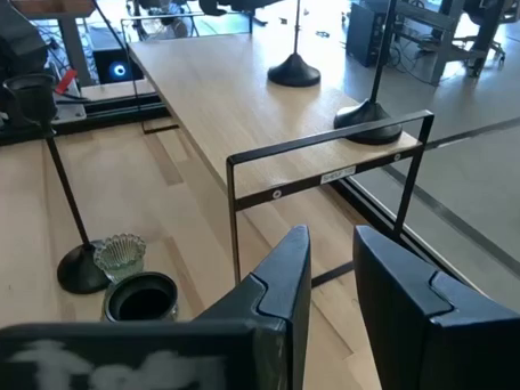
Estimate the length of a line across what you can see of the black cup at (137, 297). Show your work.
Physical span ≈ 3.3 cm
Endpoints: (106, 297), (177, 297)
Apparent span = 177 - 106 = 71 px
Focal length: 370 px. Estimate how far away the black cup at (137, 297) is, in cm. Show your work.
Distance from the camera = focal length * physical span / apparent span = 370 * 3.3 / 71 = 17.2 cm
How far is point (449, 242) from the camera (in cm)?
169.5
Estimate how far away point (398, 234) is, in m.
0.442
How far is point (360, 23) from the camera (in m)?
3.371
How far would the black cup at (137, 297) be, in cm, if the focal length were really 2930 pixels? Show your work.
Distance from the camera = focal length * physical span / apparent span = 2930 * 3.3 / 71 = 136.2 cm
